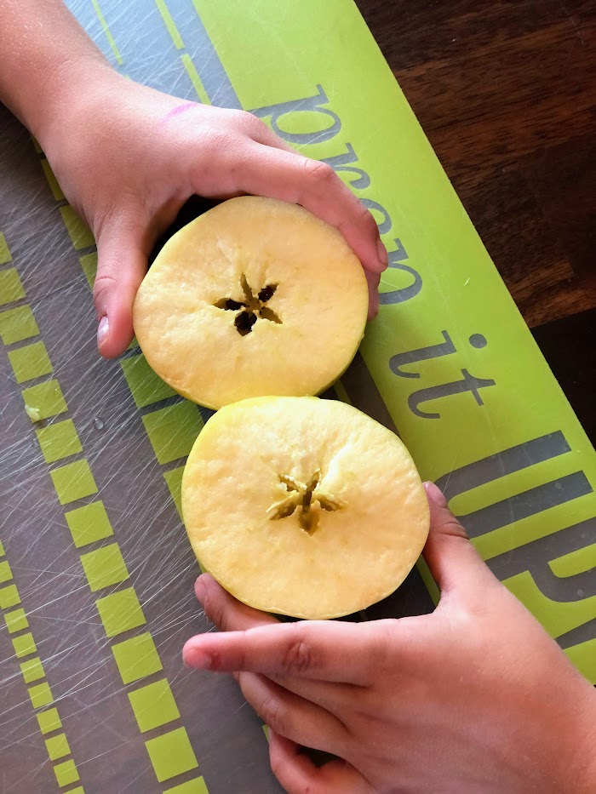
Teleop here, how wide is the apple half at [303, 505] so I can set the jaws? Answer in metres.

0.071 m.

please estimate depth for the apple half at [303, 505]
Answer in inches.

12.7 in.

